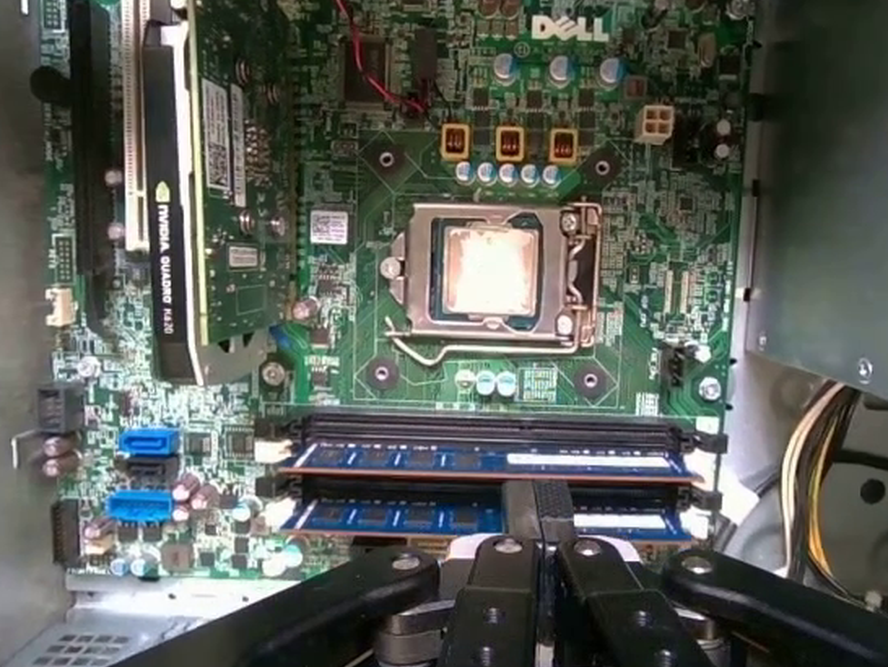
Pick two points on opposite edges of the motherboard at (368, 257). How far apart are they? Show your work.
Physical span ≈ 24.4 cm
Opposite edges: (49, 257), (734, 257)
Apparent span = 734 − 49 = 685 px
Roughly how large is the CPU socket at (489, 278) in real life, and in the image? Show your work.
Physical span ≈ 7.4 cm
Opposite edges: (387, 278), (597, 278)
Apparent span = 597 − 387 = 210 px
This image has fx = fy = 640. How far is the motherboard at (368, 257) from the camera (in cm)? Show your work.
Depth = focal length × physical span ÷ apparent span = 640 × 24.4 ÷ 685 = 22.8 cm
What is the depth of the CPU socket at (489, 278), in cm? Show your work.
Depth = focal length × physical span ÷ apparent span = 640 × 7.4 ÷ 210 = 22.6 cm
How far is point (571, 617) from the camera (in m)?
0.110
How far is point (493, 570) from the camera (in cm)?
11.3
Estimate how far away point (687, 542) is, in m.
0.211
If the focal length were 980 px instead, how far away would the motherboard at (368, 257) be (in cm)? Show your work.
Depth = focal length × physical span ÷ apparent span = 980 × 24.4 ÷ 685 = 34.9 cm
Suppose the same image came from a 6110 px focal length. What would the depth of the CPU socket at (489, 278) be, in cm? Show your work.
Depth = focal length × physical span ÷ apparent span = 6110 × 7.4 ÷ 210 = 215.3 cm
